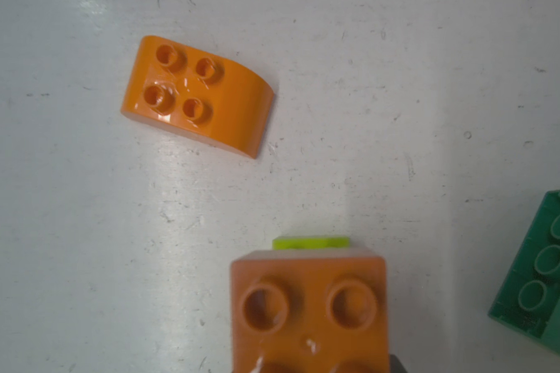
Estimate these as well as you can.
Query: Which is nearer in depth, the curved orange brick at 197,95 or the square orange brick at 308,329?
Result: The square orange brick
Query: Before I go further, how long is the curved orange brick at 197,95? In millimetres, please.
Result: 60mm
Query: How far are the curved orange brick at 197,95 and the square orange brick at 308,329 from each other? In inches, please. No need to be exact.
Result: 4in
